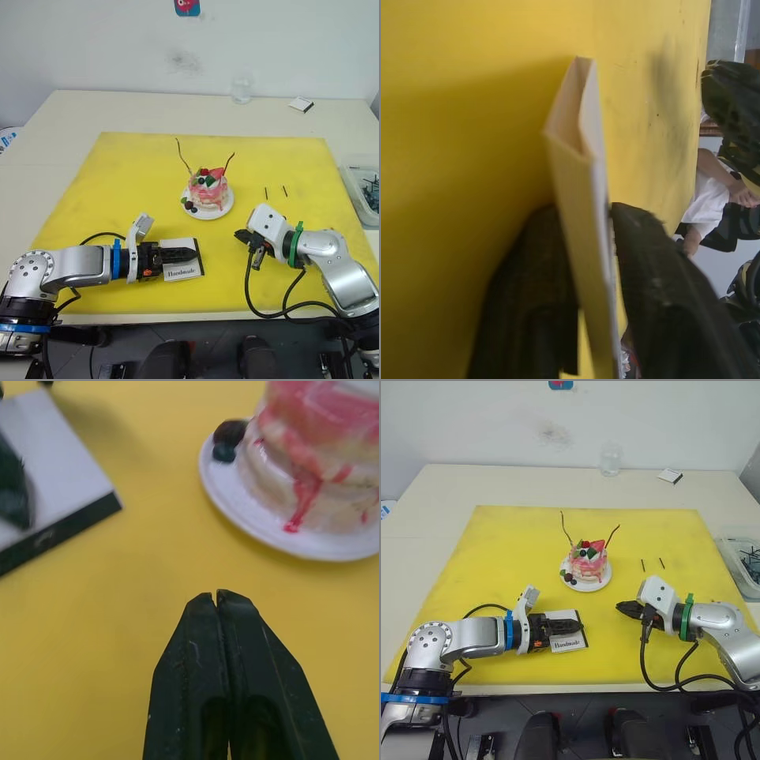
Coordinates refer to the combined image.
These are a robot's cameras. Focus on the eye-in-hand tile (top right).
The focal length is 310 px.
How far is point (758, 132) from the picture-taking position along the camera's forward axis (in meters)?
0.161

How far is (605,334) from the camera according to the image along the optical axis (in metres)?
0.075

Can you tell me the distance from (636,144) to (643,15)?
0.057m

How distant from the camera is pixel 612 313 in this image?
2.87 inches

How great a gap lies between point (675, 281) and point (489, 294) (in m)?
0.037

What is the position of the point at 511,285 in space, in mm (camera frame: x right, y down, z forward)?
(-12, 19, 62)

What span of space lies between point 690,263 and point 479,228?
4.5cm

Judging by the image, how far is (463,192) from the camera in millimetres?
60

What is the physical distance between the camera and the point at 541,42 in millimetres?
72

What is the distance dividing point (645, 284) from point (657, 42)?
0.472 feet

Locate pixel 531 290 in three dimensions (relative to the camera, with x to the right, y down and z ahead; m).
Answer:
(-0.008, 0.019, 0.060)

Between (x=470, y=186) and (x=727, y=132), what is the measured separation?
0.512 feet

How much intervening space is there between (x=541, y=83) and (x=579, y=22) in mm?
27

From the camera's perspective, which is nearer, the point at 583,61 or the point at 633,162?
the point at 583,61

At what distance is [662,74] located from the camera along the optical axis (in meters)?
0.182

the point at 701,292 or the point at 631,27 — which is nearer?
the point at 701,292

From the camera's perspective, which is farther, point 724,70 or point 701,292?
point 724,70

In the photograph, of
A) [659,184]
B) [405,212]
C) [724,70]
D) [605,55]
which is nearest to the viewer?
[405,212]

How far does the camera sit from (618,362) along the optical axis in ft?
0.251

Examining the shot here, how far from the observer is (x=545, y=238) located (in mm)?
68

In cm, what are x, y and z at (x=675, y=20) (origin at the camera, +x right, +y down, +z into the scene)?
(6.5, -10.4, 19.3)

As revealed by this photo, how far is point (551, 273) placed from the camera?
6.2cm

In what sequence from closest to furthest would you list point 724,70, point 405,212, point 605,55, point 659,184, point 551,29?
point 405,212 → point 551,29 → point 605,55 → point 724,70 → point 659,184
